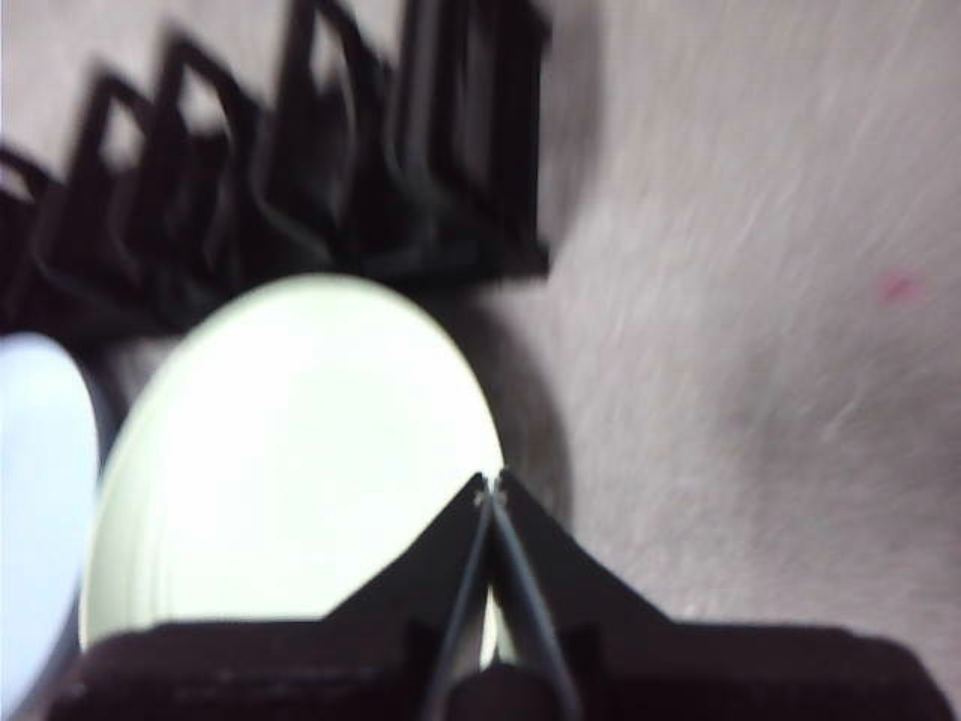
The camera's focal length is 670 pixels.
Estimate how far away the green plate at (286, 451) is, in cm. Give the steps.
Actual size ≈ 18.0 cm
Edges: (80, 624), (438, 325)
Size in pixels = √((438 - 80)² + (624 - 325)²) = 466 px
Depth = focal length · actual size / size in pixels = 670 · 18.0 / 466 = 25.9 cm
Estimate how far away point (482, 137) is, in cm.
22.6
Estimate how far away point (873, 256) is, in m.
0.20
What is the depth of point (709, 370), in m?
0.21
